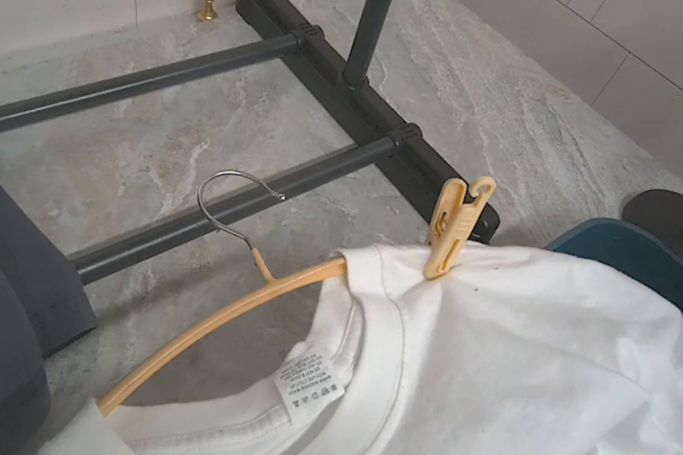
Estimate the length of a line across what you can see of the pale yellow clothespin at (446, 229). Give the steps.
True size ≈ 5.5 cm
Opposite edges: (425, 270), (471, 184)
Apparent size = √((471 − 425)² + (270 − 184)²) = 98 px
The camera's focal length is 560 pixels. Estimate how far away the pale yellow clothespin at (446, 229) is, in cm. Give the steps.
Distance from the camera = focal length × true size ÷ apparent size = 560 × 5.5 ÷ 98 = 31.4 cm
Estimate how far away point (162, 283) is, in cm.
40.8
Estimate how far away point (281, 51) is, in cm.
57.3
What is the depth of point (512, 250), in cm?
33.8
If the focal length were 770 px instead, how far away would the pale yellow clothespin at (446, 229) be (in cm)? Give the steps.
Distance from the camera = focal length × true size ÷ apparent size = 770 × 5.5 ÷ 98 = 43.2 cm
